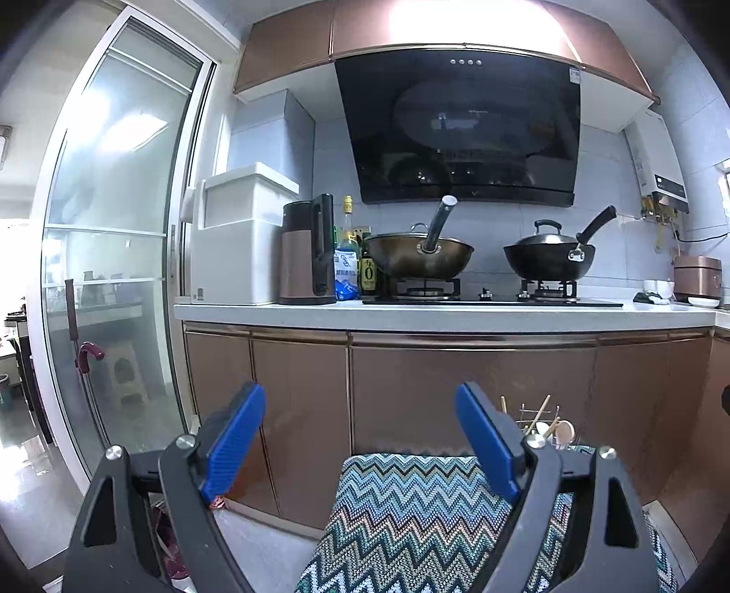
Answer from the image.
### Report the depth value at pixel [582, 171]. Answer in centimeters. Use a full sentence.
In this image, the depth of pixel [582, 171] is roughly 86.7 centimeters.

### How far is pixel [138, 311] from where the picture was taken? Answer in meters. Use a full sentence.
The camera sees pixel [138, 311] at a depth of 0.749 meters.

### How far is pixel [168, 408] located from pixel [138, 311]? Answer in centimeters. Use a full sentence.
The distance from pixel [168, 408] to pixel [138, 311] is 39.7 centimeters.

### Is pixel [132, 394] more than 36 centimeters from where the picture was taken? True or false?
True.

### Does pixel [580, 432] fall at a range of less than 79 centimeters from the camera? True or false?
True.

